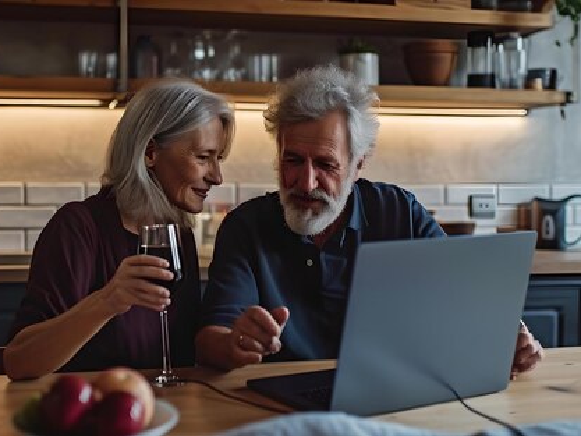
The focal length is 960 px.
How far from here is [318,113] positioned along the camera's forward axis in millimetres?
2073

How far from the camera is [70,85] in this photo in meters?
3.43

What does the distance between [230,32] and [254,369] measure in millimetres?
2235

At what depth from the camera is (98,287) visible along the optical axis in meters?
1.99

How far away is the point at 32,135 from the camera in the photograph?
372cm

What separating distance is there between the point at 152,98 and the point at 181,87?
0.07 meters

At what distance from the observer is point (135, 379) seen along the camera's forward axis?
1.14m

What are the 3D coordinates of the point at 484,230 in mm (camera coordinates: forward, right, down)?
(4204, 833, 54)

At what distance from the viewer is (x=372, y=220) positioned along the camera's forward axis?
2.22m

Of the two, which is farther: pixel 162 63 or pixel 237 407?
pixel 162 63

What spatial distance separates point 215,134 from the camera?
2.14 m

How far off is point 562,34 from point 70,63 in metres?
2.15

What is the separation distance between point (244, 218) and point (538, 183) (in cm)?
250

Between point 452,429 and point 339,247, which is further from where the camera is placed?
point 339,247

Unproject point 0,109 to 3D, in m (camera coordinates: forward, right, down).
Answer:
(3.69, -1.13, -0.42)

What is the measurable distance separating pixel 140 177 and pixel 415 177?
88.8 inches

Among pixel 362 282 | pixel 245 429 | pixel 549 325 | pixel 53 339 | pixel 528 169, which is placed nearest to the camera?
pixel 245 429

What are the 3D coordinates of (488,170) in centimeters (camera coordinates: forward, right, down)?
(424, 86, -21)

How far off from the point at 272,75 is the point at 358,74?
1.12ft

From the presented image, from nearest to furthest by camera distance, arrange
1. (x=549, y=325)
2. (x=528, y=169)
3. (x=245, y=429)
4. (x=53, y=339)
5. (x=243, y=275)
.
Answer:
(x=245, y=429), (x=53, y=339), (x=243, y=275), (x=549, y=325), (x=528, y=169)

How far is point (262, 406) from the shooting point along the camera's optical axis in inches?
58.3

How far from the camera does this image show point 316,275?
2078 mm

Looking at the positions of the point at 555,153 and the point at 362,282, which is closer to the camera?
the point at 362,282
